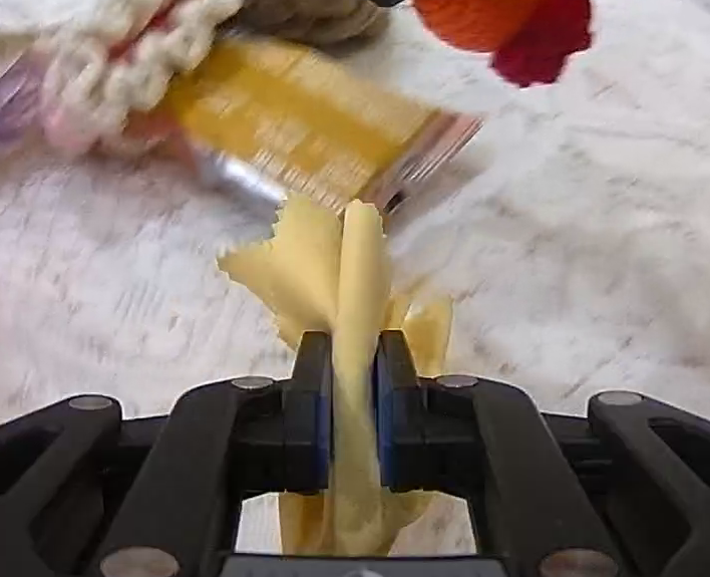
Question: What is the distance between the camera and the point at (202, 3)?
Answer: around 239 mm

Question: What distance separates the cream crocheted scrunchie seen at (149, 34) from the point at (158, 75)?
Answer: around 17 mm

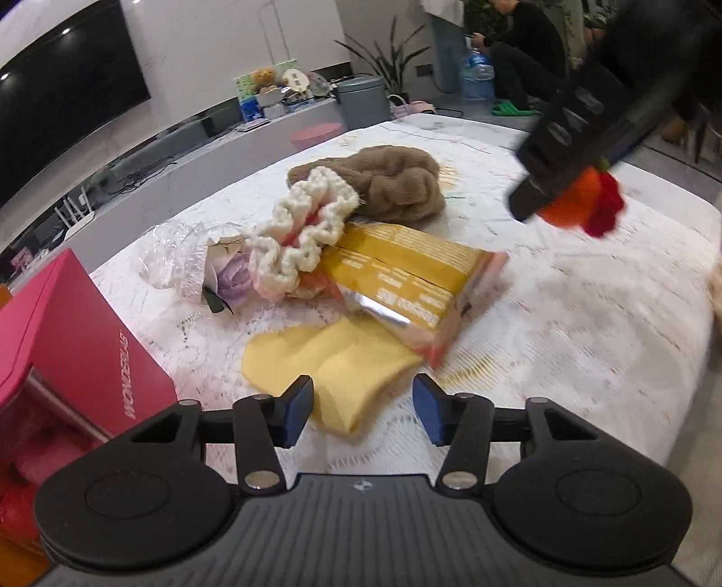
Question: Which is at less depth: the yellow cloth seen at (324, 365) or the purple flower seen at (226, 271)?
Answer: the yellow cloth

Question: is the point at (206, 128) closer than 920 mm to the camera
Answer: nope

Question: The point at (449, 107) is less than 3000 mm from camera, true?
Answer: yep

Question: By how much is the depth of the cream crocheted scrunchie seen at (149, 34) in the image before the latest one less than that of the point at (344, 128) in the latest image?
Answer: 1375 mm

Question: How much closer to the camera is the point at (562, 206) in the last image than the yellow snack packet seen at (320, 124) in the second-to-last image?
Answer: 115 mm

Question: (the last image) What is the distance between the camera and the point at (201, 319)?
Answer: around 242 mm

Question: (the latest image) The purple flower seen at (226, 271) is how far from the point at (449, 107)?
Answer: around 2410 mm

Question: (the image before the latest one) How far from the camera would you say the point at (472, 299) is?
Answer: around 239 mm

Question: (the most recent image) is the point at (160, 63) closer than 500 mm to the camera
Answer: nope

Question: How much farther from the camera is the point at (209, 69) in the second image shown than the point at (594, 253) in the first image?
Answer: 1040 mm

